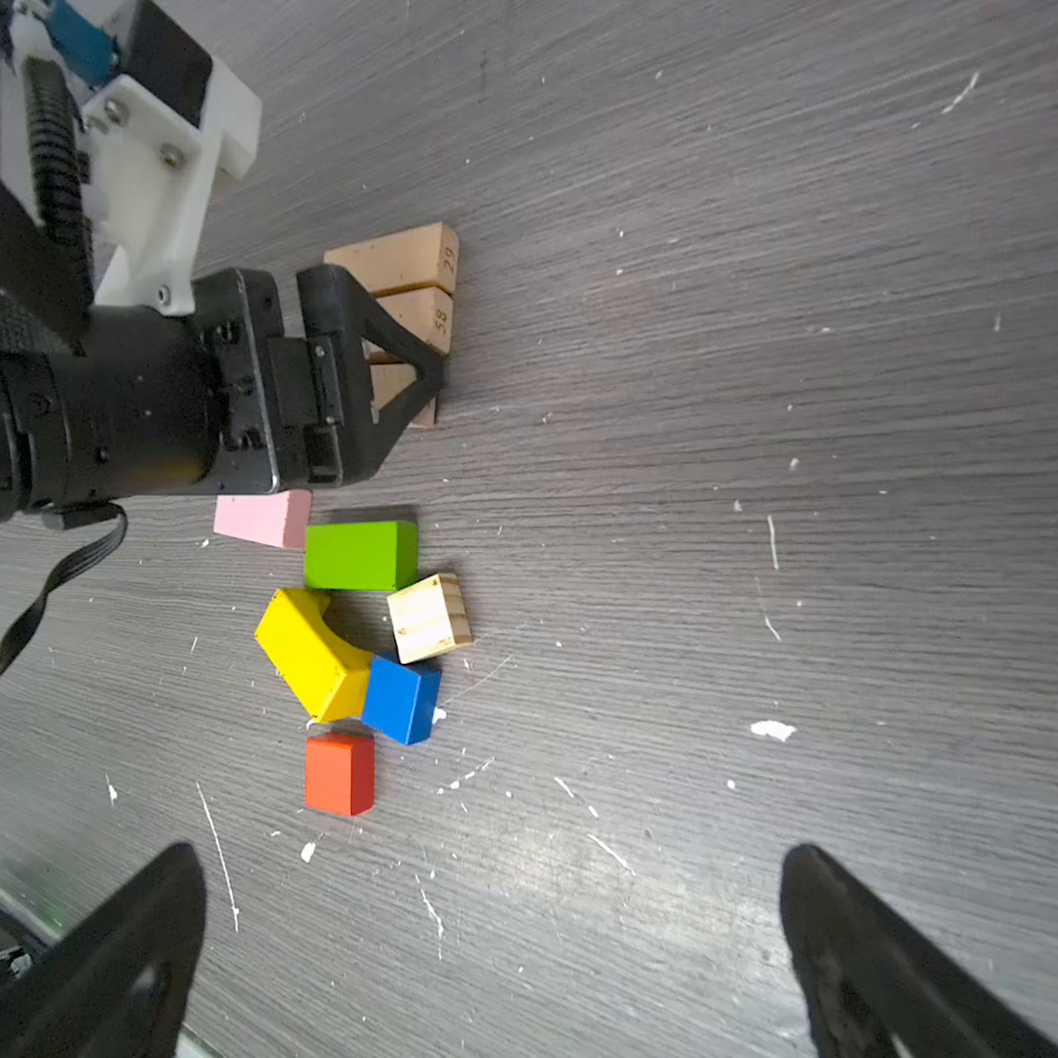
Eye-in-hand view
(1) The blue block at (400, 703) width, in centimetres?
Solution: 3.1 cm.
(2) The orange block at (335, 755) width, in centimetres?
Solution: 3.3 cm.
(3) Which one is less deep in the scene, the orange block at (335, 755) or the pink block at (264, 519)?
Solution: The orange block.
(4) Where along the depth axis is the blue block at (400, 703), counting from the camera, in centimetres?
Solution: 25.3 cm.
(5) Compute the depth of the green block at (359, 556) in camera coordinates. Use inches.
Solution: 10.8 in.
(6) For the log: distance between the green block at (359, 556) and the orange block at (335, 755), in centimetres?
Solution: 8.5 cm.
